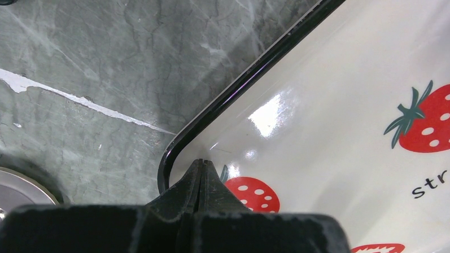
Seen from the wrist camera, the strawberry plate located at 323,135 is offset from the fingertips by 2.9 in right.
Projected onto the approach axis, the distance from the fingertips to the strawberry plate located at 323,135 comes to 0.6 in.
